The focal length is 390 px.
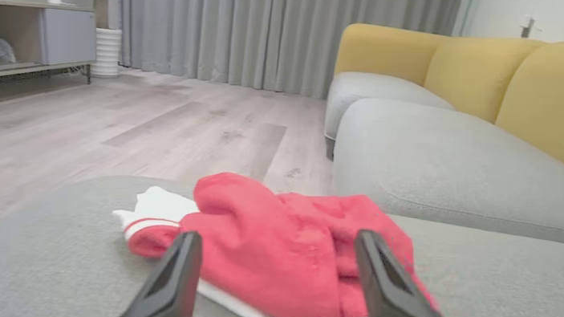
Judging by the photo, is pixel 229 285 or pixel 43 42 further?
pixel 43 42

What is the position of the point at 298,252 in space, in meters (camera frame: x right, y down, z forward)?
(0.010, 0.060, 0.246)

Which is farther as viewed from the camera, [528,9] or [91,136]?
[528,9]

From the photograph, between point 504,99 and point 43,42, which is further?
point 43,42

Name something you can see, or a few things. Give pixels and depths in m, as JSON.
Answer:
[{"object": "garment", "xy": [276, 258], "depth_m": 0.241}]

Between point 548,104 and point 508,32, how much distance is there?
1315mm

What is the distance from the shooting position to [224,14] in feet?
11.746

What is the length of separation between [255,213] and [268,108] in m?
2.609

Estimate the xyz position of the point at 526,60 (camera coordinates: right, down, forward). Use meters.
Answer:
(0.901, -0.358, 1.494)

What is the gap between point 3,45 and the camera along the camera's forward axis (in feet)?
7.214

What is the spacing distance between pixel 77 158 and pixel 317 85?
2539mm

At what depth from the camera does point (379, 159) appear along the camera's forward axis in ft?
2.680

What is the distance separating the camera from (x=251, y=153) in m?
1.818

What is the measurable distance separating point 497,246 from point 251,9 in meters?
3.466

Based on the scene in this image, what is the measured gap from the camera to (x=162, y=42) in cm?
368.2

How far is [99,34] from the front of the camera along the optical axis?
2910 millimetres

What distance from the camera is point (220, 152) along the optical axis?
5.810 ft

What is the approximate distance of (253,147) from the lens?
6.288 ft
